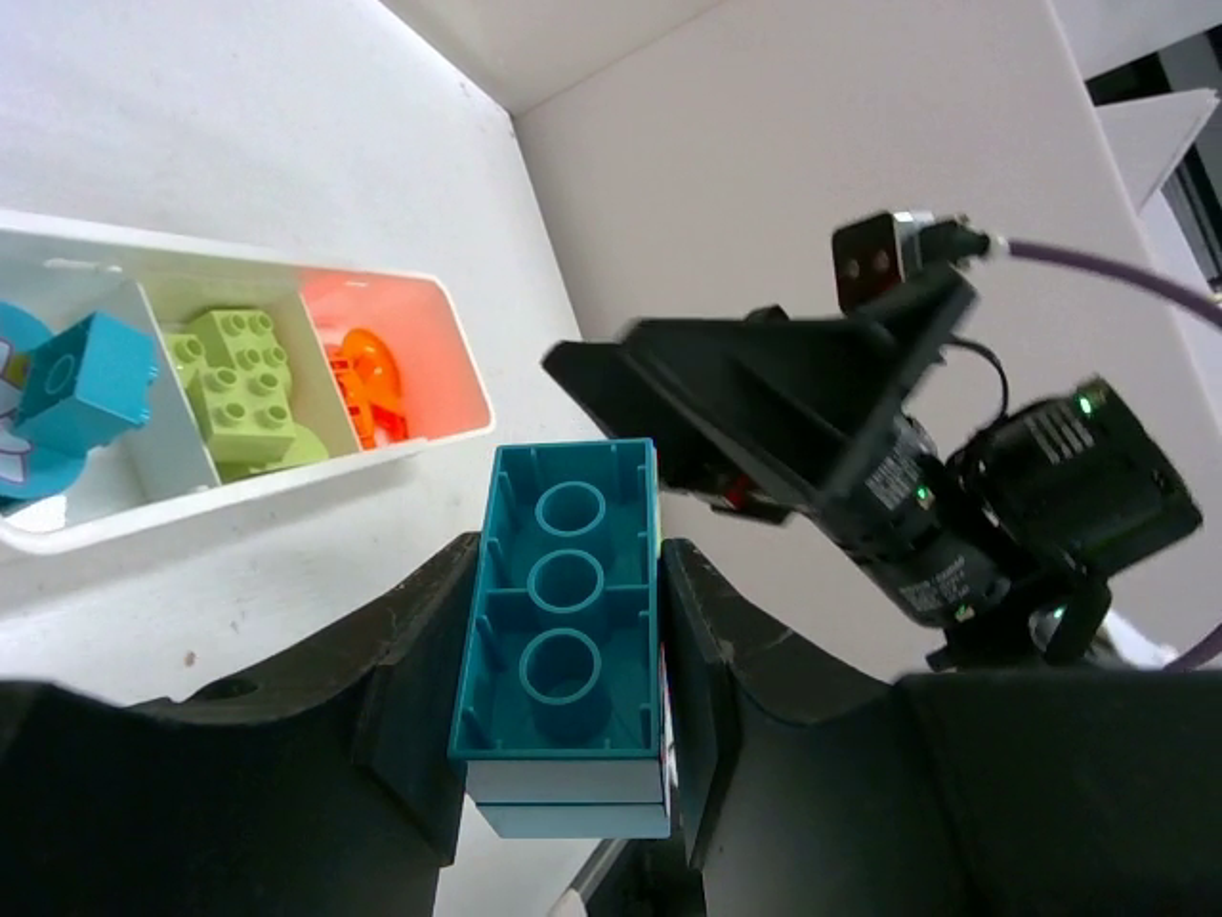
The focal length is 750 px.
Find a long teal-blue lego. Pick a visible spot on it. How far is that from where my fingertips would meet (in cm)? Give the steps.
Where the fingertips would meet: at (585, 550), depth ~ 14.9 cm
Long teal-blue lego: at (558, 744), depth ~ 11.5 cm
Ahead = object depth - fingertip depth = 11.5 - 14.9 = -3.4 cm
Right of the fingertips ~ -0.3 cm
Down from the fingertips ~ 2.6 cm
Distance = sqrt(ahead**2 + right**2 + down**2) = sqrt((-3.4)**2 + (-0.3)**2 + 2.6**2) = 4.3 cm
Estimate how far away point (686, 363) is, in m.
0.22
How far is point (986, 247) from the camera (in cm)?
31.5
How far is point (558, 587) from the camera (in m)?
0.13
